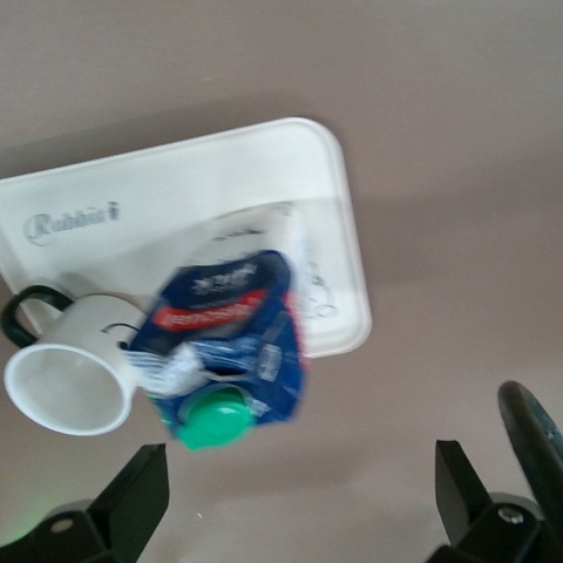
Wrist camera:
remaining gripper advance to the green cap at column 219, row 419 (millimetres)? Return JSON. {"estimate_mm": 36}
left or right to line up w/ the green cap at column 219, row 419? Return JSON. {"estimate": "left"}
